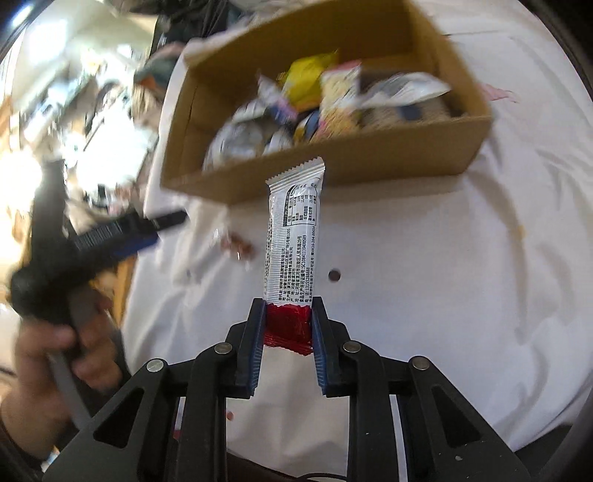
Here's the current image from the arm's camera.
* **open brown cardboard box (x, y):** x=371, y=163
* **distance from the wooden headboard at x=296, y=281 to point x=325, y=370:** not in view
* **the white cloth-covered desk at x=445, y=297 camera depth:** 130 mm
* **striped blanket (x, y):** no striped blanket in view
